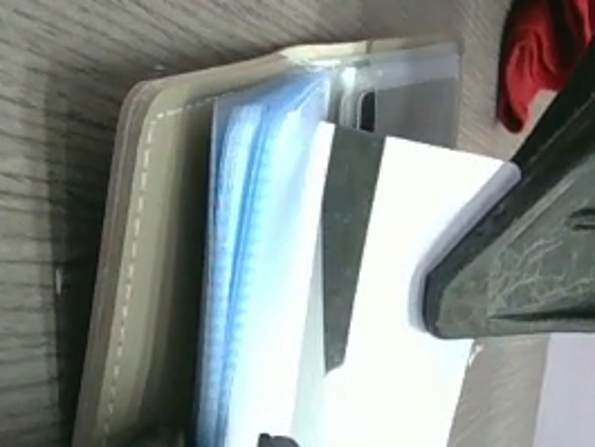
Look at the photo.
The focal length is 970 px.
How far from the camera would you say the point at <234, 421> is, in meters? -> Roughly 0.145 meters.
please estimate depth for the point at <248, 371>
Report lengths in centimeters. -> Roughly 14.7 centimeters.
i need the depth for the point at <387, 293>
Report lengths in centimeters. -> Roughly 19.1 centimeters.
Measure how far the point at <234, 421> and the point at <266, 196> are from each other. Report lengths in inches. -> Roughly 1.3 inches.
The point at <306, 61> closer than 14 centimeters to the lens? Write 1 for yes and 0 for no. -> 0
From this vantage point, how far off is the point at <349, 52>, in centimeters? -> Roughly 20.7 centimeters.
